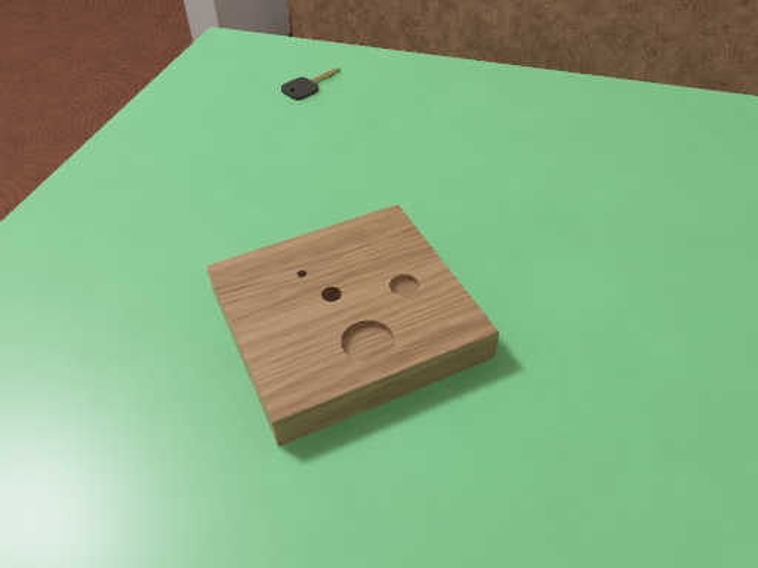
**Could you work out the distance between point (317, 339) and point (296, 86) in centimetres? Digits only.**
28.1

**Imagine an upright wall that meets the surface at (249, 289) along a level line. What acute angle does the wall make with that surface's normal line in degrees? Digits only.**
0

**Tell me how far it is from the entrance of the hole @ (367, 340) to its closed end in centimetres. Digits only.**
0.5

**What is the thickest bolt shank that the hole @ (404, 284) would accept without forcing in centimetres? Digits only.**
1.6

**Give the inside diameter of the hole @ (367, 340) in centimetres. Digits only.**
2.7

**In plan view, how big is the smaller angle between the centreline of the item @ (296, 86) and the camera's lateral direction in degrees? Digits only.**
44

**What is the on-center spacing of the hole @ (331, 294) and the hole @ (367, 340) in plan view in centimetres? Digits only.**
3.8

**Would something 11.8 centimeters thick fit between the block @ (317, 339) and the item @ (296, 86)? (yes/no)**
Yes.

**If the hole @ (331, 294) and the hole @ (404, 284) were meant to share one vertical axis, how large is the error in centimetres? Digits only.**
3.9

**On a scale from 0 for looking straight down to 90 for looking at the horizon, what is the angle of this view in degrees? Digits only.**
44

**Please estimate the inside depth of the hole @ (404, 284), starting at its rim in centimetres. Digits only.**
0.4

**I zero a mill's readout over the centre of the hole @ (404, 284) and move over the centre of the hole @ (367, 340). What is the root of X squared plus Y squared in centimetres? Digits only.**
4.3

